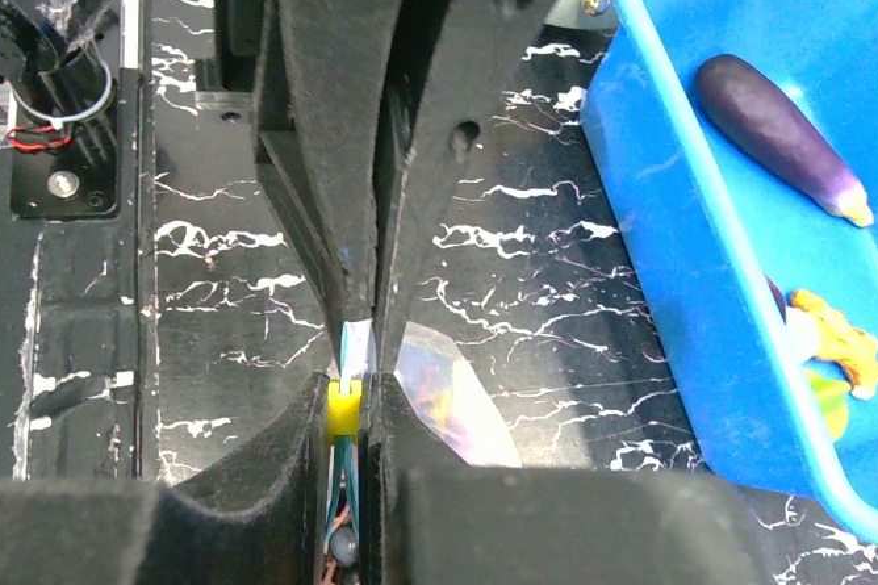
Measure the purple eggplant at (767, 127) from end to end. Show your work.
Actual size ≈ 20.5 cm
Edge pixels: (703, 63), (865, 225)
Apparent size = √((865 - 703)² + (225 - 63)²) = 229 px
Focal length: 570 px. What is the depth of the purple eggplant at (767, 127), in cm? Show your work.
Depth = focal length × actual size / apparent size = 570 × 20.5 / 229 = 51.0 cm
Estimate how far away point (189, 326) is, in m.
0.386
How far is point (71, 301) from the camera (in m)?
0.378
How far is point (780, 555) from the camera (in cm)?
41.2
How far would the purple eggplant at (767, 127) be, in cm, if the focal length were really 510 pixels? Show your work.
Depth = focal length × actual size / apparent size = 510 × 20.5 / 229 = 45.7 cm
